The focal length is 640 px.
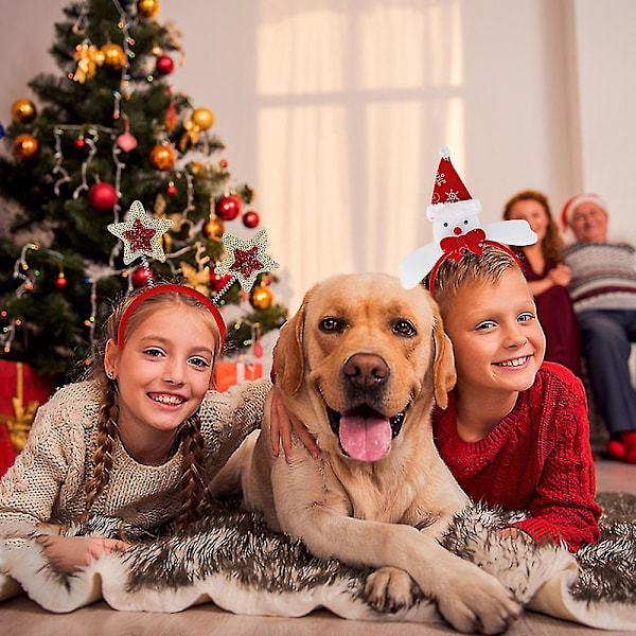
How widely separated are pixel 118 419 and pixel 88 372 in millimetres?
340

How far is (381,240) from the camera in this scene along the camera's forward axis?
5457 mm

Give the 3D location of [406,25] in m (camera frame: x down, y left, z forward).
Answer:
(-2.52, -0.76, 5.56)

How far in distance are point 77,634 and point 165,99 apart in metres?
3.22

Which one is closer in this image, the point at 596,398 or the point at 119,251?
the point at 119,251

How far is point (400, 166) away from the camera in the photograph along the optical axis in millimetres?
5520

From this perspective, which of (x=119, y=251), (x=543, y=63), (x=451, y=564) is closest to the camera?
(x=451, y=564)

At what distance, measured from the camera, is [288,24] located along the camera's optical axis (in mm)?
5578

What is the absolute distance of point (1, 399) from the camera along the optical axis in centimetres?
324

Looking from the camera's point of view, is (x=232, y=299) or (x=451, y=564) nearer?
(x=451, y=564)

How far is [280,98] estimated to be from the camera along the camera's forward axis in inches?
219

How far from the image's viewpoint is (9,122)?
474 centimetres

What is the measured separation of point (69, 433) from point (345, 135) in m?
4.43

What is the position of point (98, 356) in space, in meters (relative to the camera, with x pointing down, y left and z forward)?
(0.12, 0.66, 1.94)

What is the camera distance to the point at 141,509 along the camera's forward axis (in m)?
1.79

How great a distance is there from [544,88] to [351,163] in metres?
1.73

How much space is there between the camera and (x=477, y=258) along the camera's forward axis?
1.67 metres

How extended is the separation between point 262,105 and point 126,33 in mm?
1988

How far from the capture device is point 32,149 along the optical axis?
11.3ft

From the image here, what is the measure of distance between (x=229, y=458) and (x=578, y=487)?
107 centimetres

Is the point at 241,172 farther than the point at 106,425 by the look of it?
Yes

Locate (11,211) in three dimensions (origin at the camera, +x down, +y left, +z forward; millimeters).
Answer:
(-699, 2015, 4234)

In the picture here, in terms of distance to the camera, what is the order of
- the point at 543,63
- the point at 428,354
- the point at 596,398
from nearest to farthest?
the point at 428,354
the point at 596,398
the point at 543,63
